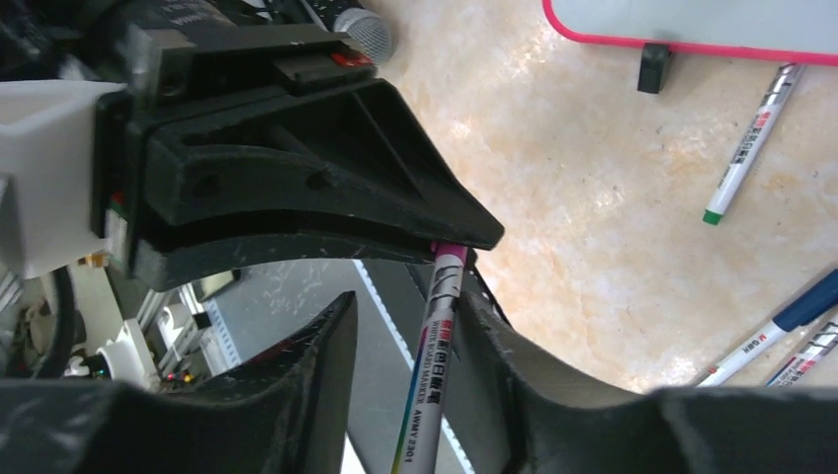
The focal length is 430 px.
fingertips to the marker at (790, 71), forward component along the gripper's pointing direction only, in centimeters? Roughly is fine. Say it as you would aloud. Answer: thirteen centimetres
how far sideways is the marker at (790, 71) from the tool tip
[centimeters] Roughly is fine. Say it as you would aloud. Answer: twenty centimetres right
